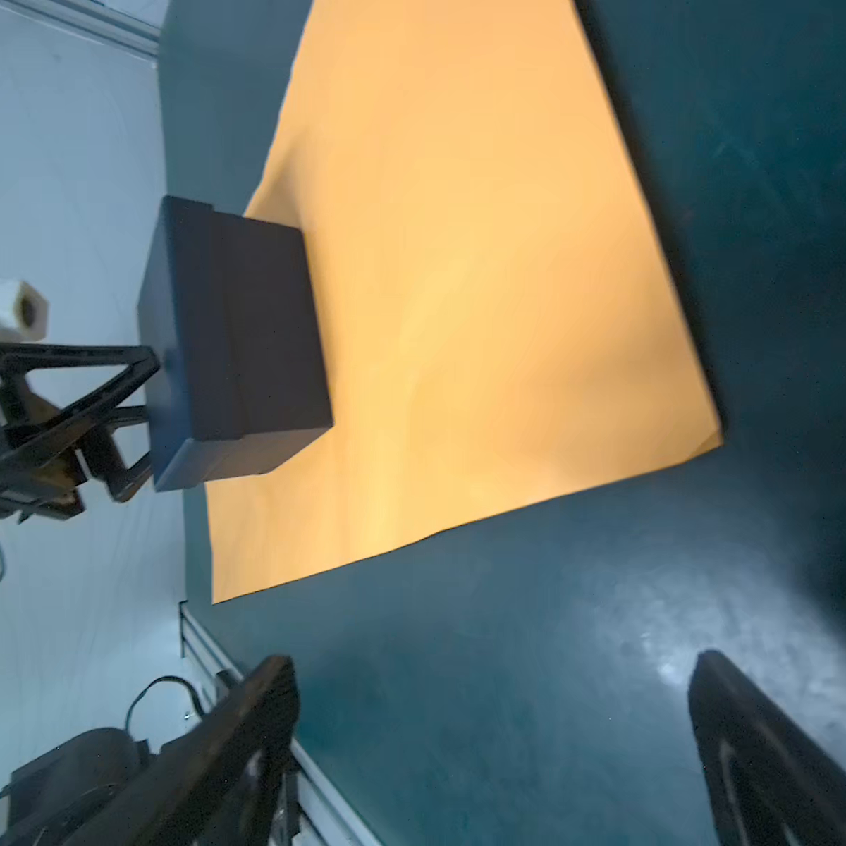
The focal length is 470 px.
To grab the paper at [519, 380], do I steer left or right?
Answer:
right
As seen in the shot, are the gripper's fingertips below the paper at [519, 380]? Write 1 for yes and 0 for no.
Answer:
1
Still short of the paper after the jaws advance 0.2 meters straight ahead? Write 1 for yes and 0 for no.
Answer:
0
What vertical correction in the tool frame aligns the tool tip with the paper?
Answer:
up 0.023 meters
